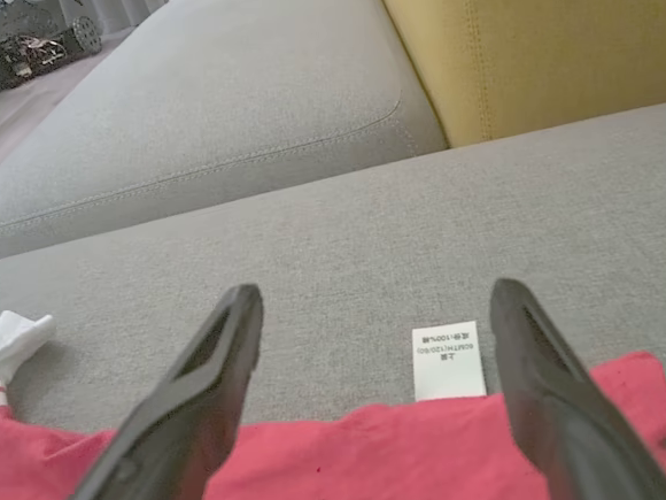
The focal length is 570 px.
The distance from the camera to point 401,445 is 192 millimetres.
Comparing point 178,398 with point 103,21, the nearer to the camera is point 178,398.
Measured from the camera, point 76,444 is 223 millimetres away.
The image puts point 17,85 at a depth of 2987 millimetres.
